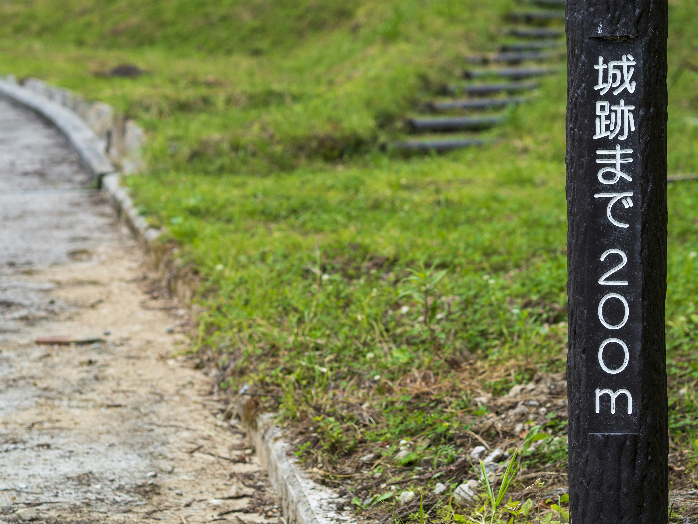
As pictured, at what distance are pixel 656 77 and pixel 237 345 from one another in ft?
7.82

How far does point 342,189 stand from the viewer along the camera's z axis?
241 inches

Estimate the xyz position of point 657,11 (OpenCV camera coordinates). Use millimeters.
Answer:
(737, -597, 1681)

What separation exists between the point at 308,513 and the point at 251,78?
9.41 m

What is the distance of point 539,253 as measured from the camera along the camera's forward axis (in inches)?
171

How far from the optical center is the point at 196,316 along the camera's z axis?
159 inches

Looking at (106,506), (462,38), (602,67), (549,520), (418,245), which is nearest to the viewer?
(602,67)

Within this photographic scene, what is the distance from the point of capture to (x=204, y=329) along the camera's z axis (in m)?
3.81

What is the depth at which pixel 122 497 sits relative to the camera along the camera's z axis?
2.55m

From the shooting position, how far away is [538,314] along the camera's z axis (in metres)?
3.55

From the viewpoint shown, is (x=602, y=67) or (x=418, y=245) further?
(x=418, y=245)

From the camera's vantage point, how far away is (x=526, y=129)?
777cm

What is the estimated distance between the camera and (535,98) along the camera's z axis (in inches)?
330

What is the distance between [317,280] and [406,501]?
180 centimetres

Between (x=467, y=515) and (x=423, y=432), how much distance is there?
50 cm

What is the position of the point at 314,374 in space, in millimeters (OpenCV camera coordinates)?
(-154, 500, 3127)

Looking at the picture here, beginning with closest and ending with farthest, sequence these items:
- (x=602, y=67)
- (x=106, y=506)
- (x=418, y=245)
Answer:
(x=602, y=67) < (x=106, y=506) < (x=418, y=245)

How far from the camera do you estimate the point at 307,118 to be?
755 centimetres

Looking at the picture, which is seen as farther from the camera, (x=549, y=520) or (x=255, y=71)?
(x=255, y=71)

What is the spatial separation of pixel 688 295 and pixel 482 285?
1032 mm

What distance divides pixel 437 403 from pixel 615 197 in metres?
1.45

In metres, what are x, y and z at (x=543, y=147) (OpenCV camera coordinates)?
(2.02, -1.18, 7.28)

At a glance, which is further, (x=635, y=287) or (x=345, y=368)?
(x=345, y=368)
